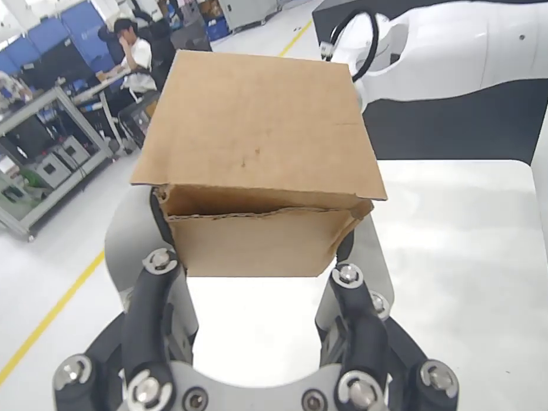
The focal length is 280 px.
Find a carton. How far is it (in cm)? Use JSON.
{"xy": [257, 155], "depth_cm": 9.8}
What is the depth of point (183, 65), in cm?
12.4
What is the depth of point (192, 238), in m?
0.110
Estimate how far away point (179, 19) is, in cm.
446.0
